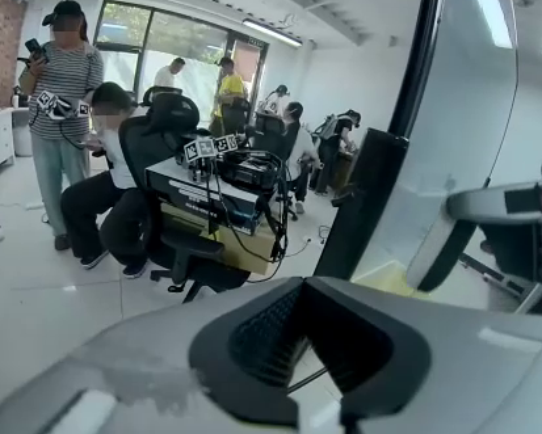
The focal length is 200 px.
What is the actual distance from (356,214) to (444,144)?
163mm

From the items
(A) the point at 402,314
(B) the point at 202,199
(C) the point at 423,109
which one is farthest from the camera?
(B) the point at 202,199

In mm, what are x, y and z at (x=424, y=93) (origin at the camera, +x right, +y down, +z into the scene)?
(129, -98, 115)

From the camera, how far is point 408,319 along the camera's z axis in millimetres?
60

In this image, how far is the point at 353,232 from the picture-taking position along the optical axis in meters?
0.163

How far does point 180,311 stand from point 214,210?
70.2 cm

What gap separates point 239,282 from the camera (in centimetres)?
90.8

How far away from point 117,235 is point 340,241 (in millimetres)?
1124

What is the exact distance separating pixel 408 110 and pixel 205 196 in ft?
2.280

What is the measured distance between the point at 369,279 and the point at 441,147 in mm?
193

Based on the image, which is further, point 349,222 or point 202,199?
point 202,199

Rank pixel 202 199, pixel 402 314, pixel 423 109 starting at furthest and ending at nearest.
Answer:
pixel 202 199, pixel 423 109, pixel 402 314

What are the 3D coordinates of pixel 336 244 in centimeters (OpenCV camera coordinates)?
(5.9, 2.6, 17.7)

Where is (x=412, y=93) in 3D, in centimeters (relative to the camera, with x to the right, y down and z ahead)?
(11.2, -9.3, 11.2)

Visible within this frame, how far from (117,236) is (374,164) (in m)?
1.173

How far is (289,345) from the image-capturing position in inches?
4.04

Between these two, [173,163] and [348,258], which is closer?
[348,258]

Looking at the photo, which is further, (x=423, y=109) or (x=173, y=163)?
(x=173, y=163)

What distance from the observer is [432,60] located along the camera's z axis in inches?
3.87

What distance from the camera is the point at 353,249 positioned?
0.171 meters

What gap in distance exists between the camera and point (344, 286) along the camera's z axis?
0.308ft

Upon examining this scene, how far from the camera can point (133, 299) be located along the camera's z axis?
106.0 cm

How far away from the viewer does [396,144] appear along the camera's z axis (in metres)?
0.120
